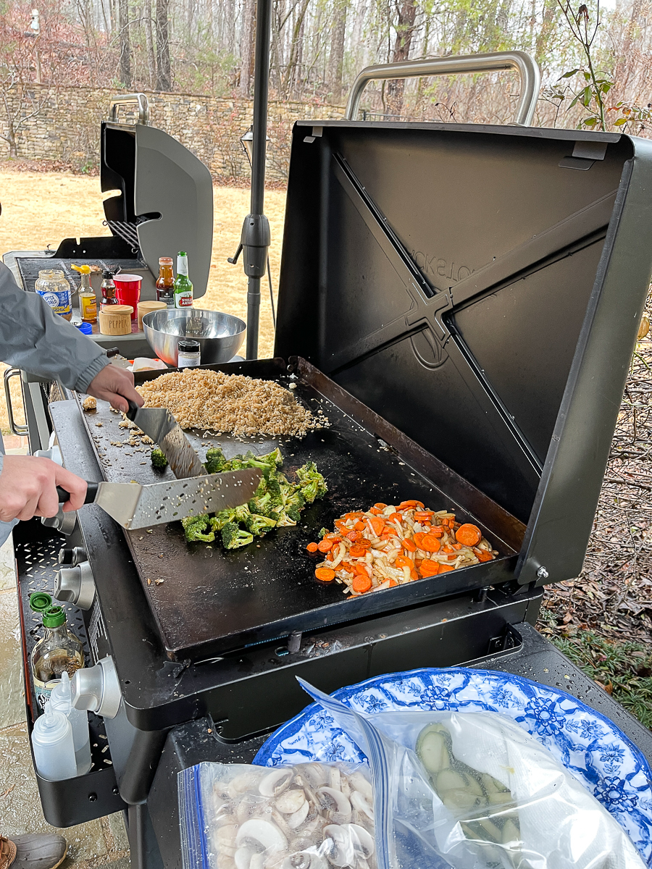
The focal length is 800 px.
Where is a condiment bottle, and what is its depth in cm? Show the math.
Pixel: (52, 647)
Edge pixels: (48, 594), (48, 699)
Size in pixels = 699 - 594 = 105 px
Physical size ≈ 17.1 cm
Distance = focal length · physical size / size in pixels = 800 · 17.1 / 105 = 130.3 cm
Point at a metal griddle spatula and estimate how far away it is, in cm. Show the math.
Pixel: (169, 498)
Edge pixels: (60, 501), (256, 487)
Size in pixels = √((256 - 60)² + (501 - 487)²) = 196 px
Physical size ≈ 29.8 cm
Distance = focal length · physical size / size in pixels = 800 · 29.8 / 196 = 121.6 cm
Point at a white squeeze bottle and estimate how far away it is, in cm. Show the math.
Pixel: (74, 720)
Edge pixels: (61, 673), (88, 769)
Size in pixels = √((88 - 61)² + (769 - 673)²) = 100 px
Physical size ≈ 14.6 cm
Distance = focal length · physical size / size in pixels = 800 · 14.6 / 100 = 116.8 cm
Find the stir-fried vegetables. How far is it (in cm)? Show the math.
Pixel: (396, 547)
Edge pixels: (309, 551), (485, 539)
Size in pixels = √((485 - 309)² + (551 - 539)²) = 176 px
Physical size ≈ 28.2 cm
Distance = focal length · physical size / size in pixels = 800 · 28.2 / 176 = 128.2 cm
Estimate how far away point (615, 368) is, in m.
1.102
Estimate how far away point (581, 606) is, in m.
2.475
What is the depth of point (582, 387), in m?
1.085
